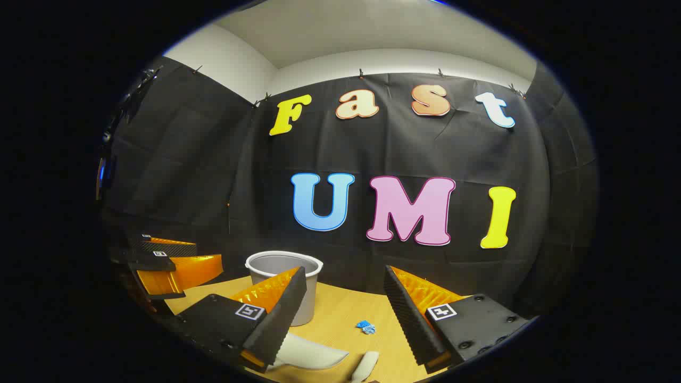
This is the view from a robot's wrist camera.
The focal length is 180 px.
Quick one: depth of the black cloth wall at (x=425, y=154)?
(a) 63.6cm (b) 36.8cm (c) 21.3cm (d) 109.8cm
(a) 63.6cm
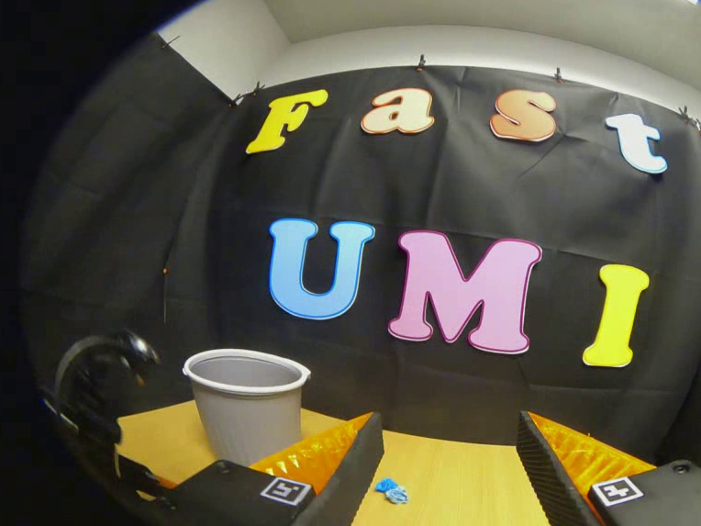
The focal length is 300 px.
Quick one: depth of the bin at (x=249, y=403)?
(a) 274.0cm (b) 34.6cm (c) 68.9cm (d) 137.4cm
(b) 34.6cm
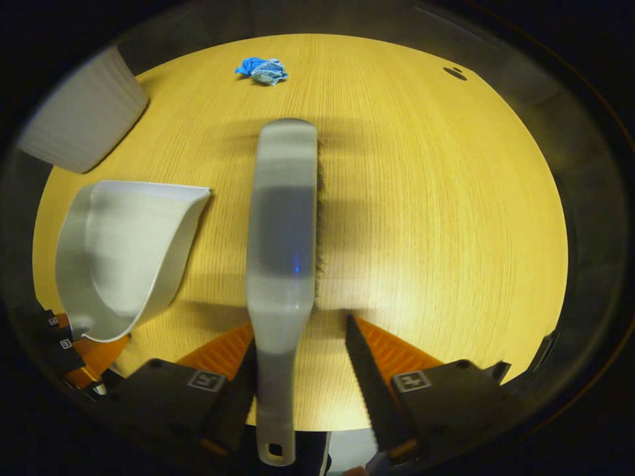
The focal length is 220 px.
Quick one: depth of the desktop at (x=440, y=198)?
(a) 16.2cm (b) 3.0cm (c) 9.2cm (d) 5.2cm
(a) 16.2cm
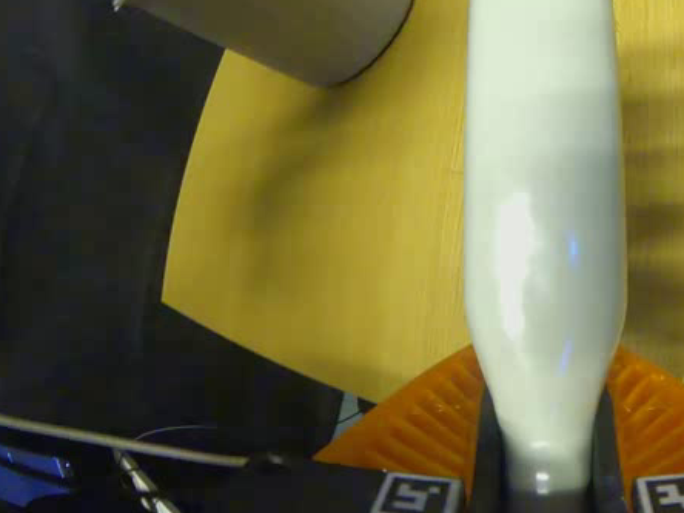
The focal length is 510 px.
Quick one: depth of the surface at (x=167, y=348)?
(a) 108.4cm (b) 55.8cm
(a) 108.4cm
